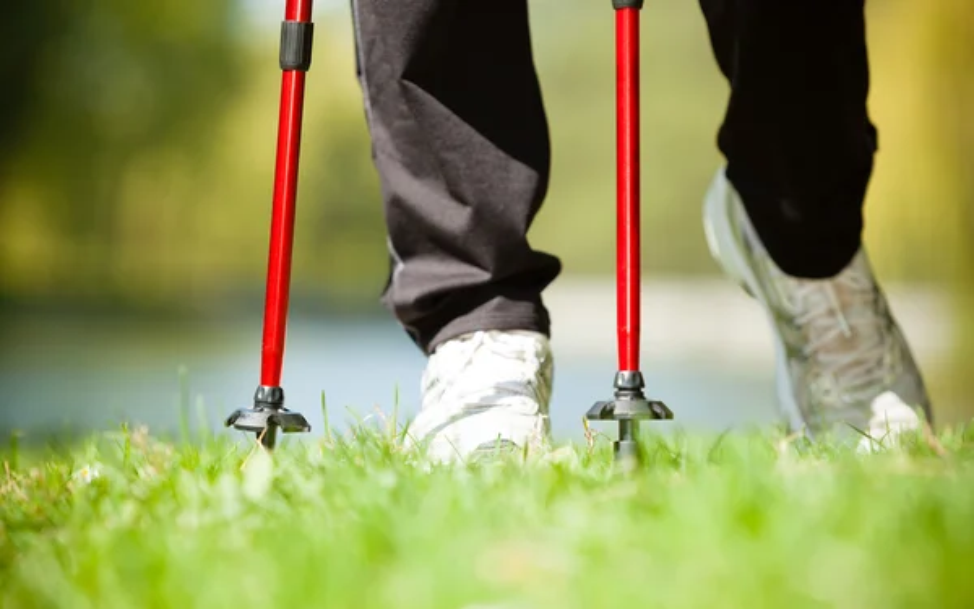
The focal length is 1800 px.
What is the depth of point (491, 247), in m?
1.21
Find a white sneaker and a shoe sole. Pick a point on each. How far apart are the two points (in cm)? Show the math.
White sneaker: at (825, 336), depth ≈ 134.2 cm
Shoe sole: at (749, 283), depth ≈ 138.8 cm
Gap across the image ≈ 6.4 cm
Depth gap = 138.8 - 134.2 = 4.6 cm
Distance = √(gap across the image² + depth gap²) = √(6.4² + 4.6²) = 7.9 cm
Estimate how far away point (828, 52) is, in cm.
132.0
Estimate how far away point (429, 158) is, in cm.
122.9
